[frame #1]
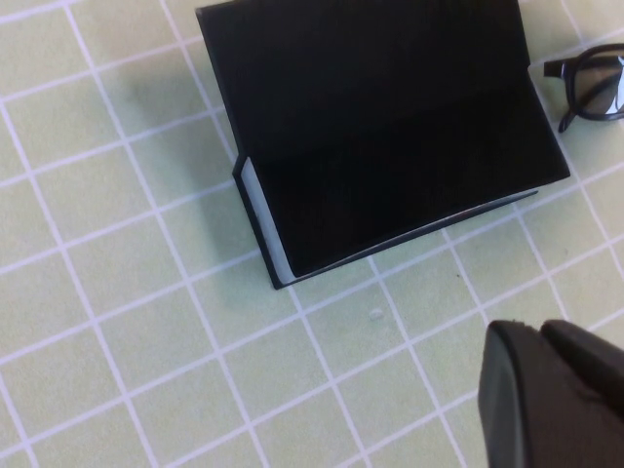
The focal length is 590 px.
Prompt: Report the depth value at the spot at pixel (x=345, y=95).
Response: About 11.2 inches

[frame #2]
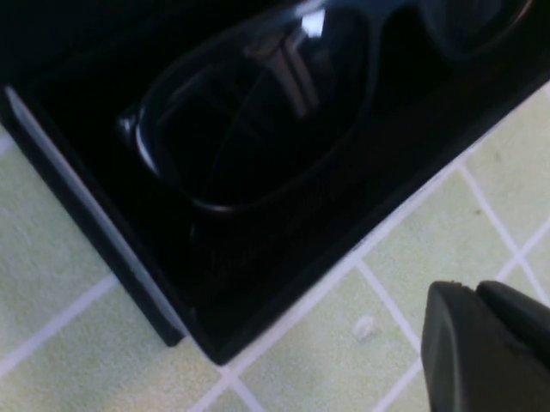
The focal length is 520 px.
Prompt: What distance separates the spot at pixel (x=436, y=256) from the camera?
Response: About 6.4 inches

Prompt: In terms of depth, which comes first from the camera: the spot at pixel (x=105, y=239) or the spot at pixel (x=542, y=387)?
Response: The spot at pixel (x=542, y=387)

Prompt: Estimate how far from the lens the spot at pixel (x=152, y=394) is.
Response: About 5.2 inches

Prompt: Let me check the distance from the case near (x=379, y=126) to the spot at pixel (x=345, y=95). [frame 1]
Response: About 0.9 inches

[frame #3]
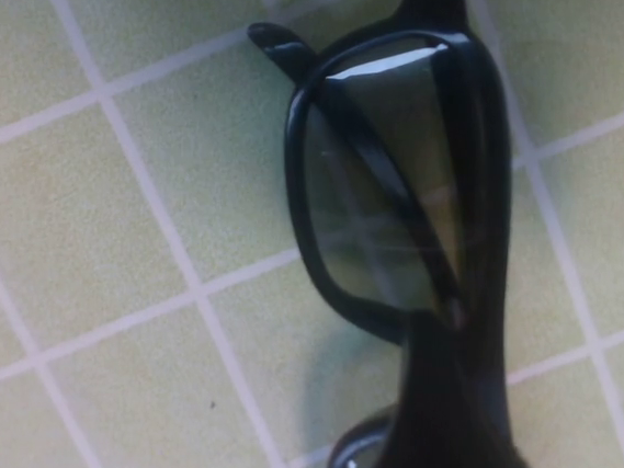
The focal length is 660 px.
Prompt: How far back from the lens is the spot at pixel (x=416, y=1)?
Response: About 5.4 inches

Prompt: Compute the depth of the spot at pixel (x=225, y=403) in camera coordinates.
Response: About 6.2 inches

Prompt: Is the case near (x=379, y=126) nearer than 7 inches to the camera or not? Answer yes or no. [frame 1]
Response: No

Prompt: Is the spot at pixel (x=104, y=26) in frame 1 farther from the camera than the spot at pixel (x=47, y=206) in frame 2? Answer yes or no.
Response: Yes

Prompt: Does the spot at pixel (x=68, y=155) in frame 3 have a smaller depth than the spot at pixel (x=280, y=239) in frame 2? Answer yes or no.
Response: No

